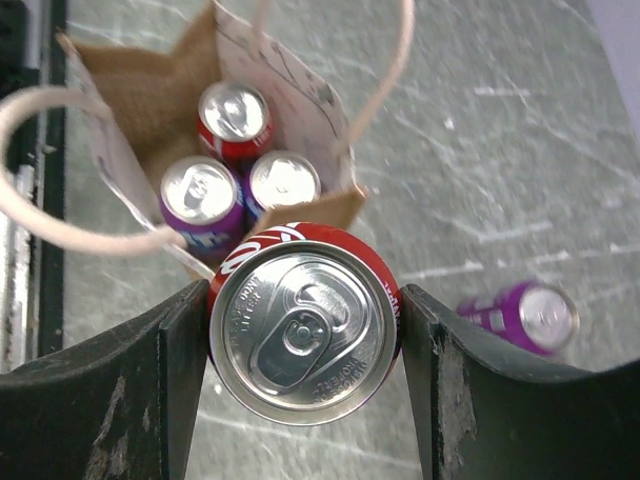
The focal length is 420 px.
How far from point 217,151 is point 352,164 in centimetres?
11.8

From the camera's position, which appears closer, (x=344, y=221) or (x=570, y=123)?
(x=344, y=221)

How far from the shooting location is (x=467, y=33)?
55.1 cm

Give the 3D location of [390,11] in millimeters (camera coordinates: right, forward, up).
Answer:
(92, 540, 301)

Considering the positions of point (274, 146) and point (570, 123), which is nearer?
point (274, 146)

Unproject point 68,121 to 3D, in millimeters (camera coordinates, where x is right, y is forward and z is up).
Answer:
(-264, 434, 124)

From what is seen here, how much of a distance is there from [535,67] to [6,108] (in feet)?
1.937

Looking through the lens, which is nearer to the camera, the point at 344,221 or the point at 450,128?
the point at 344,221

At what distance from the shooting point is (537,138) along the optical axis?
1.712 feet

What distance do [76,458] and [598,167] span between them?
0.621 metres

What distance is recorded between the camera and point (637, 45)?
1.775 ft

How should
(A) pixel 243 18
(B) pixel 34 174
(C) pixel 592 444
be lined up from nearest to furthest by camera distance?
1. (C) pixel 592 444
2. (B) pixel 34 174
3. (A) pixel 243 18

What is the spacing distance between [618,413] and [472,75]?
0.565m

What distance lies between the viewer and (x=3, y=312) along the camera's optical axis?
1.234 feet

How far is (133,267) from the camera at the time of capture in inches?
15.91

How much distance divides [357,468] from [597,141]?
50.0cm

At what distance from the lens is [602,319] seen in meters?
0.467

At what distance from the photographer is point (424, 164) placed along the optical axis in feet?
1.593

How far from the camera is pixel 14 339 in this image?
372 mm

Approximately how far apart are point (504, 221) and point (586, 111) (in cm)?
21.7

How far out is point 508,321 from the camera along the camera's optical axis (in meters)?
0.339

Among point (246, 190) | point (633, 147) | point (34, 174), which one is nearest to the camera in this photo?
point (246, 190)

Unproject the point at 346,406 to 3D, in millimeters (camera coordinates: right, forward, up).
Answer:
(8, 122, -50)
